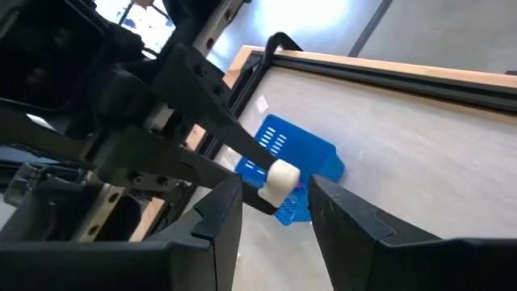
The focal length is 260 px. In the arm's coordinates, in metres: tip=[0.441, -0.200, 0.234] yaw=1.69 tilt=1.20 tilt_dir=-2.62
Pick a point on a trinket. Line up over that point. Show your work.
Trinket: pixel (282, 179)
Where the gripper would land: (282, 188)
Offset right in the image ≈ 0.000 m
Offset up in the image ≈ 0.004 m
Image right, in the arm's axes = (cos(yaw), sin(yaw)) = (cos(1.69), sin(1.69)) = (-0.119, 0.993)
Image up, in the arm's axes = (-sin(yaw), cos(yaw)) = (-0.993, -0.119)
Move = offset right × image right + offset up × image up = 0.000 × (-0.119, 0.993) + 0.004 × (-0.993, -0.119) = (-0.004, 0.000) m
New position = tip + move = (0.441, -0.200) + (-0.004, 0.000) = (0.437, -0.200) m
Length of the move = √((-0.004)² + 0.000²) = 0.004 m
Lined up before the move (within 0.02 m)? 0.004 < 0.02, so yes
